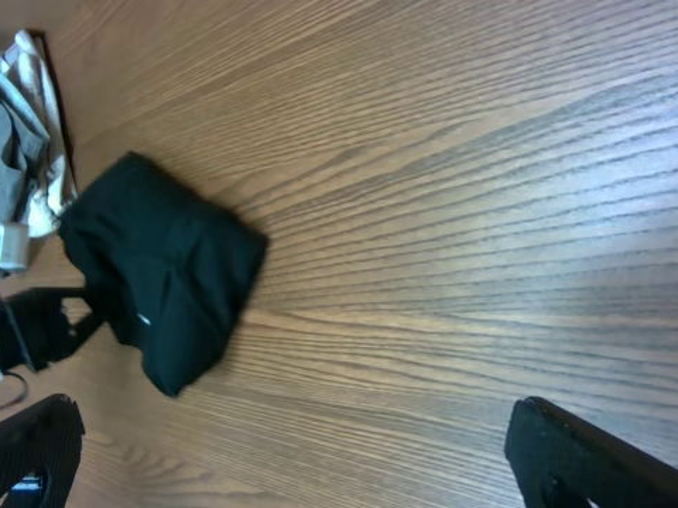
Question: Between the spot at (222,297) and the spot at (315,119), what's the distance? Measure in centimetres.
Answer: Looks like 16.5 centimeters.

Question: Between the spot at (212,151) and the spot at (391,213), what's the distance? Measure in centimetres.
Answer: Looks like 19.1 centimeters.

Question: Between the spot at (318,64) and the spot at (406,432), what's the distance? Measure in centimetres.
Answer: Looks like 27.6 centimeters.

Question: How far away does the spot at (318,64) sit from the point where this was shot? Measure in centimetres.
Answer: Estimated at 34.6 centimeters.

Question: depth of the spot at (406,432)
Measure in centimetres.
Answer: It's about 32.5 centimeters away.

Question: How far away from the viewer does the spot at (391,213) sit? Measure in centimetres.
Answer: The camera is 32.1 centimeters from the spot at (391,213).

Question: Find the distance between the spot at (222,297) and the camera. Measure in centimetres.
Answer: Depth: 38.4 centimeters.

